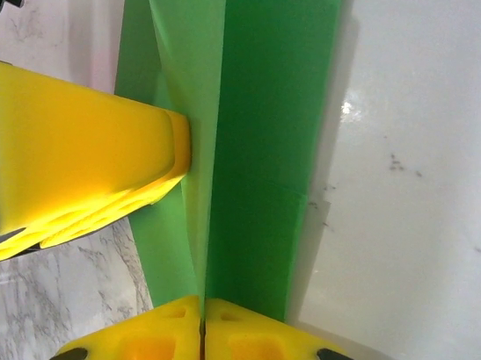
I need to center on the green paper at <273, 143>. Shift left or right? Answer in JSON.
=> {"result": "right"}
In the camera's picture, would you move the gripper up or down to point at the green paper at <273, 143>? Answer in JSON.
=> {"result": "up"}
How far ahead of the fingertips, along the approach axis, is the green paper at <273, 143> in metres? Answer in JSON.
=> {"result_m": 0.011}
